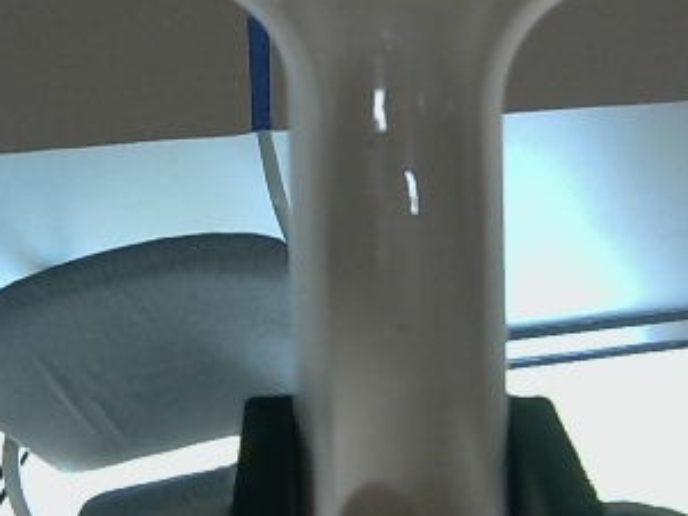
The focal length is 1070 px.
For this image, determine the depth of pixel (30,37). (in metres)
0.479 metres
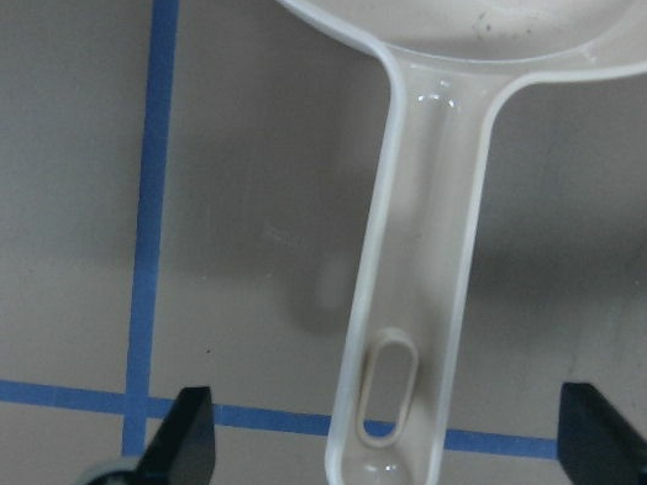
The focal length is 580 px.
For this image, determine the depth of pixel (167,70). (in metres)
0.229 metres
